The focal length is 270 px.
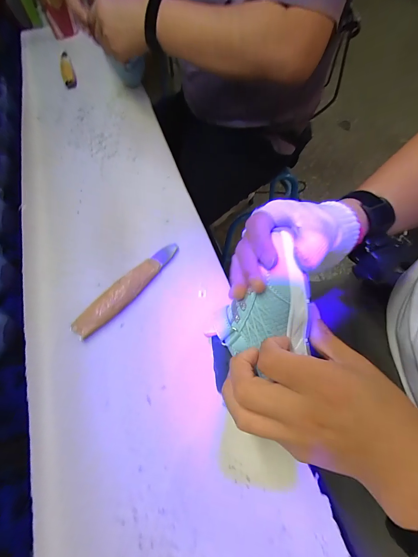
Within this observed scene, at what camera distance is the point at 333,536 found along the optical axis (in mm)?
241

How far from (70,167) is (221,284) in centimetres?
34.6

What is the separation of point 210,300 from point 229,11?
407 mm

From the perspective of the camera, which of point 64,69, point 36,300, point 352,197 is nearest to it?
point 352,197

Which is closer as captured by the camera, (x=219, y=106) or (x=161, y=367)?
(x=161, y=367)

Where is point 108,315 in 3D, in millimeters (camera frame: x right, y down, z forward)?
(-122, 44, 327)

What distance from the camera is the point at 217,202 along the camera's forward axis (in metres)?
0.787

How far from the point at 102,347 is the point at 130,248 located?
0.143 metres

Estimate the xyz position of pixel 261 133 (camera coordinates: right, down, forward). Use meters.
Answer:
(0.128, -0.358, 0.662)

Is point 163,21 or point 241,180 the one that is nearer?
point 163,21

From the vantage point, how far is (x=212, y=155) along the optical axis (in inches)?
28.07

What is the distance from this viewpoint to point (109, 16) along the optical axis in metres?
0.413

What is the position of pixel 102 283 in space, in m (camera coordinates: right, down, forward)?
(-0.145, 0.006, 0.367)

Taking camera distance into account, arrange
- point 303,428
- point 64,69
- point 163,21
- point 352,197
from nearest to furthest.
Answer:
point 303,428 → point 352,197 → point 163,21 → point 64,69

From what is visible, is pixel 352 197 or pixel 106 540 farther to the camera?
pixel 352 197

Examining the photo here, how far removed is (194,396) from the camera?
298mm

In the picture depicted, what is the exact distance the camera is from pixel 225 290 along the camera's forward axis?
0.350 meters

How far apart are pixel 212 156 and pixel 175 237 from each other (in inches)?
16.54

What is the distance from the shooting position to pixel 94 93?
0.580 m

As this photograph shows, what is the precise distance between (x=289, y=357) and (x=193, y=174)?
655 mm

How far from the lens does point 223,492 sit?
254 mm

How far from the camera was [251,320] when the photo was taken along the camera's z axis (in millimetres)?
249

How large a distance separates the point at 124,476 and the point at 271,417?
166 mm
